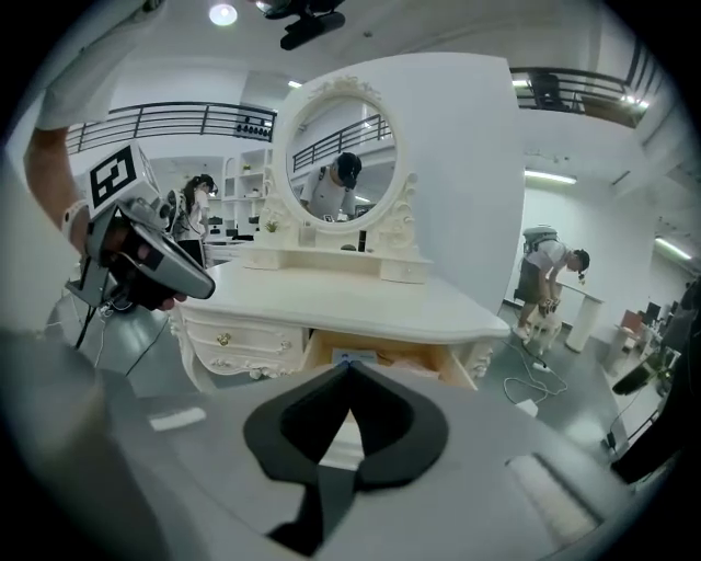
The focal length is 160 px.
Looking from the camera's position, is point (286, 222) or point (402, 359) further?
point (286, 222)

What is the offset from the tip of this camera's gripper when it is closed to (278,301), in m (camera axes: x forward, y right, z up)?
(0.259, -0.154, 0.007)

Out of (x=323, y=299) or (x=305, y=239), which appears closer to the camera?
(x=323, y=299)

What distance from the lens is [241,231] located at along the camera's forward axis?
212.5 centimetres

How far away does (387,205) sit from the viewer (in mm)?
600

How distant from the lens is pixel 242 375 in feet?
1.29

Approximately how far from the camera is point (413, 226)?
616 mm

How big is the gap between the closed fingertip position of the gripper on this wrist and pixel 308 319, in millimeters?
223

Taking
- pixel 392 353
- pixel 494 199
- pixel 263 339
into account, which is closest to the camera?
pixel 263 339

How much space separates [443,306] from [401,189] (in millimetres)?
457

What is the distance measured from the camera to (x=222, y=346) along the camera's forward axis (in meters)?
0.36

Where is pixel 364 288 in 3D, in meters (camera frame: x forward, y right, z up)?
(0.492, 0.047, -0.020)

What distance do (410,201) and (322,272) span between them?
0.44m

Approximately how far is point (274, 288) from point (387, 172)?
631 mm

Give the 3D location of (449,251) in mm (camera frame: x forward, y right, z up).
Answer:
(683, 461, 139)

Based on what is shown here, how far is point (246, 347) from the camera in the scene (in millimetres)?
364

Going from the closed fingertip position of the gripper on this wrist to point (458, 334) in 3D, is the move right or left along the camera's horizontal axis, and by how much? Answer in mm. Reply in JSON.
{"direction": "right", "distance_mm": 225}

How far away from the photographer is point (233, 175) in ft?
5.81

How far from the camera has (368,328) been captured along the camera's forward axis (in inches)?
12.06

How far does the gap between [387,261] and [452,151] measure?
641mm

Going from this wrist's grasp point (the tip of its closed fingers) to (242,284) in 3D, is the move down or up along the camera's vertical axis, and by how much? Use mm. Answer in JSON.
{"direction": "up", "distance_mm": 46}

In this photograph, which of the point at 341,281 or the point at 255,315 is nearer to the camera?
the point at 255,315

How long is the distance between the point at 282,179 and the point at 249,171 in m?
1.91

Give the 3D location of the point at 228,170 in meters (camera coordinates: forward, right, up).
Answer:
(1.766, -1.679, 1.564)

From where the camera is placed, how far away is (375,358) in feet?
1.27

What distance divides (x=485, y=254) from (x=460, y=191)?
11.93 inches

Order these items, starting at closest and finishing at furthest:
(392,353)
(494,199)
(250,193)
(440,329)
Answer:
(440,329) < (392,353) < (494,199) < (250,193)
